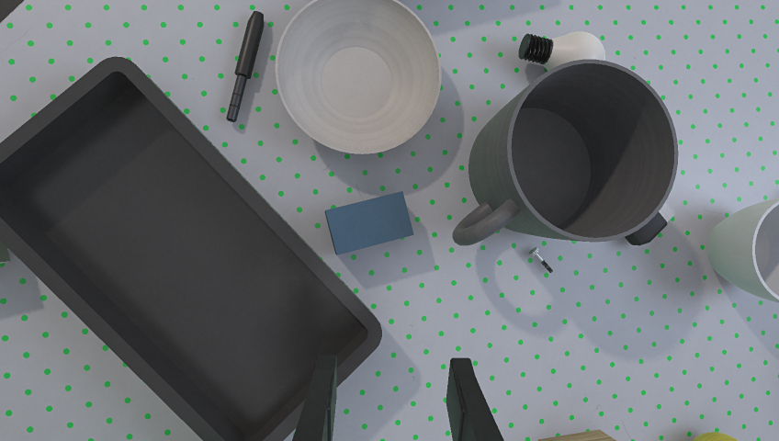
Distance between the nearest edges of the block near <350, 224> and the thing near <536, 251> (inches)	3.3
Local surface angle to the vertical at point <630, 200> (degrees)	3
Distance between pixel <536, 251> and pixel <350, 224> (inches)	5.1
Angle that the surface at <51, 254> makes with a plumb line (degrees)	0
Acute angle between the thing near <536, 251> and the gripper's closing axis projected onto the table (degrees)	45
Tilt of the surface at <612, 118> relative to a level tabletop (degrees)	87
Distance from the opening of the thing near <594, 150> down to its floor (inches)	3.1
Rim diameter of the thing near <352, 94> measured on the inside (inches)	3.9
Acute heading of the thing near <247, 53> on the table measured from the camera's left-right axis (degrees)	77
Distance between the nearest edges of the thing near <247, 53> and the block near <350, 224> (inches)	3.1
